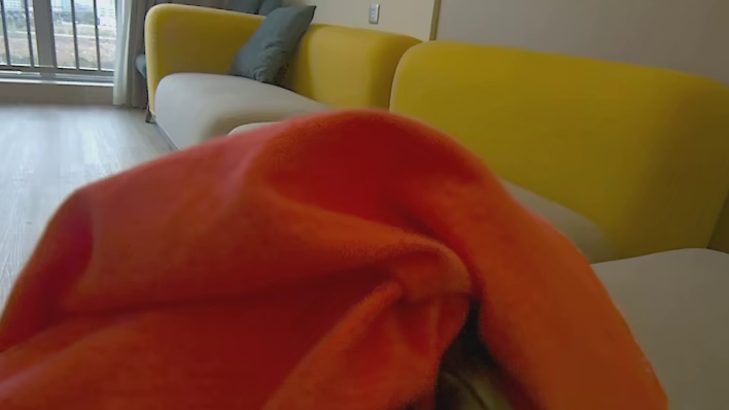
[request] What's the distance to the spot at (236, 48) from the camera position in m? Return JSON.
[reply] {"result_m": 2.73}
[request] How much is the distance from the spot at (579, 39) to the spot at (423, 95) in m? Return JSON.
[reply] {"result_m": 0.50}
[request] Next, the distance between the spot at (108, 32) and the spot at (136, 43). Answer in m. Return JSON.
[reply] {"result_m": 0.31}
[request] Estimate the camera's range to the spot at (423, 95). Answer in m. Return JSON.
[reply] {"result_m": 1.63}
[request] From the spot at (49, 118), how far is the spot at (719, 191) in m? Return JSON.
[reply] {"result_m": 3.16}
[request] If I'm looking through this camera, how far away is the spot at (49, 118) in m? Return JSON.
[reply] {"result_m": 2.94}
